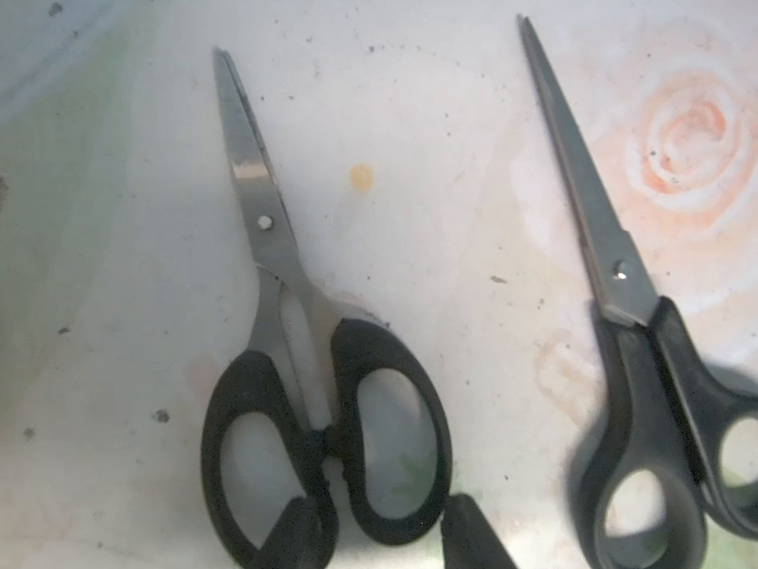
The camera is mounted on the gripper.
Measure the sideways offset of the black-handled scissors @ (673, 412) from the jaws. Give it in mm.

73 to the right

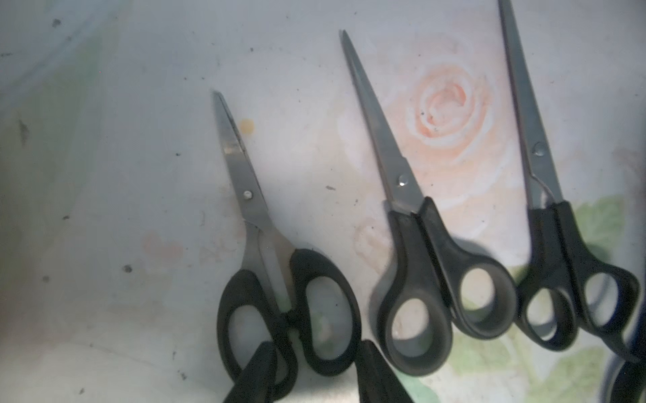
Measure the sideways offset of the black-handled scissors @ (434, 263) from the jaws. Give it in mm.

50 to the right

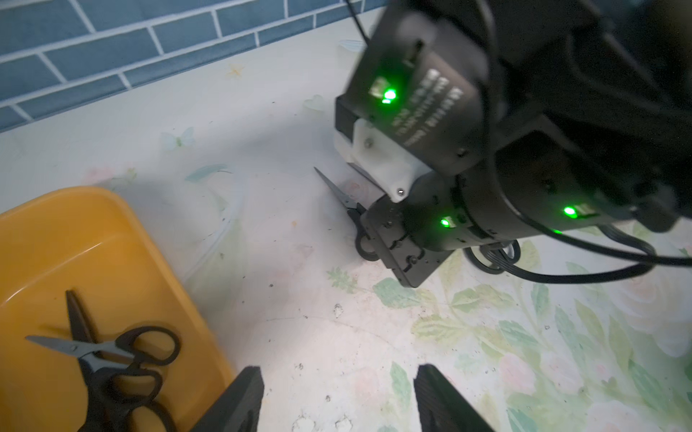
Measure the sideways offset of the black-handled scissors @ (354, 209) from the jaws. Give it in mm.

18 to the right

